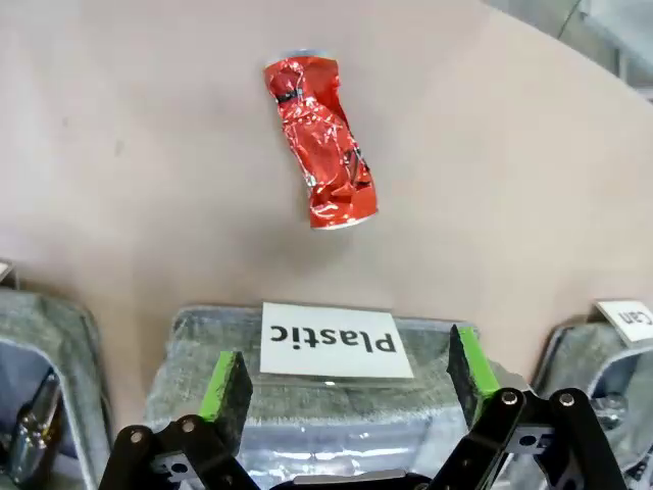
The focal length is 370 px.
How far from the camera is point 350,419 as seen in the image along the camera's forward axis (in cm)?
19.6

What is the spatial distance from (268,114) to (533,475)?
1.515 ft

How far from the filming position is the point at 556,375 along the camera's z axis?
33.0cm

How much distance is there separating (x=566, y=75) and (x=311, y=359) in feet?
1.222

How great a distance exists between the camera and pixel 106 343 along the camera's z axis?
0.918ft

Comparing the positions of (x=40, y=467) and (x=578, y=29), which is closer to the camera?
(x=40, y=467)

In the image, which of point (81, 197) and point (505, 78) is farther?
point (505, 78)

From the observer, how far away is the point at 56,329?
0.225m

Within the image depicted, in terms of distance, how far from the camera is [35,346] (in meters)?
0.195

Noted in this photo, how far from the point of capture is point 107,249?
0.264 metres

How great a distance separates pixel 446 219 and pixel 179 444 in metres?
0.274

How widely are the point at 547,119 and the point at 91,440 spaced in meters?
0.512

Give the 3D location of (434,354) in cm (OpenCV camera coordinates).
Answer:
(8.8, 8.6, 28.8)

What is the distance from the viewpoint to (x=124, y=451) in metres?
0.083

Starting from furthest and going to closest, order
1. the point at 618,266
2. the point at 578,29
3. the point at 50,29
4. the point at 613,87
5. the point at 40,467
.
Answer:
the point at 578,29 → the point at 618,266 → the point at 613,87 → the point at 40,467 → the point at 50,29

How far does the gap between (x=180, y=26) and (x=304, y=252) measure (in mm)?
209

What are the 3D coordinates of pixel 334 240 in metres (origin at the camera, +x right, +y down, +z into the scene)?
(0.006, -0.008, 0.295)

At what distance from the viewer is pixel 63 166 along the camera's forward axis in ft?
0.795

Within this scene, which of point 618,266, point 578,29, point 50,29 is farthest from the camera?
point 578,29

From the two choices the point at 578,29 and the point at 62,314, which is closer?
the point at 62,314

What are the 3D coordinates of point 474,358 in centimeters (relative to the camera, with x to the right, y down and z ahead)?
(4.9, 3.6, 11.3)

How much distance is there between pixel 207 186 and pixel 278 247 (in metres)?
0.072

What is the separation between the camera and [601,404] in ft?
1.215
